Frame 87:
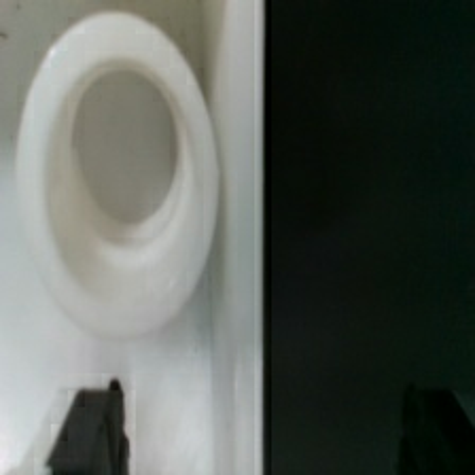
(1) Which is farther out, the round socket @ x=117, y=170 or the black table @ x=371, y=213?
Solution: The black table
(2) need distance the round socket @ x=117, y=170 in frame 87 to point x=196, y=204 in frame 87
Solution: 2.6 cm
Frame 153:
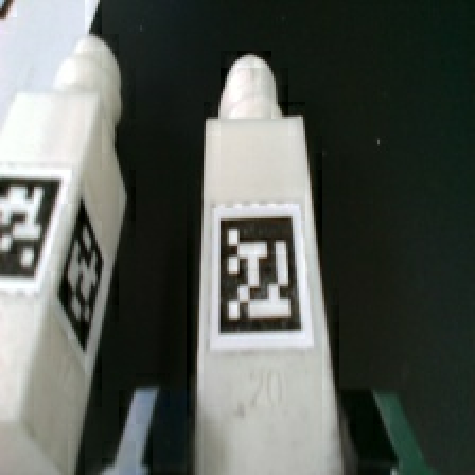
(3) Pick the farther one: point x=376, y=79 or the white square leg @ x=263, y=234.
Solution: Point x=376, y=79
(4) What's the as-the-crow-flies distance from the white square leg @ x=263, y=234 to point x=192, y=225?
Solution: 5.3 cm
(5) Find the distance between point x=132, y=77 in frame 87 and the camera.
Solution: 8.0 cm
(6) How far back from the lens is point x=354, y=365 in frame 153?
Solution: 10.9 cm
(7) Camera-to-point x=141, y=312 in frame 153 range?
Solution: 11.7 cm
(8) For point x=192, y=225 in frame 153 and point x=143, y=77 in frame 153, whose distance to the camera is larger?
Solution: Point x=143, y=77 in frame 153
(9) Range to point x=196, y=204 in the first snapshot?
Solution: 6.9 cm
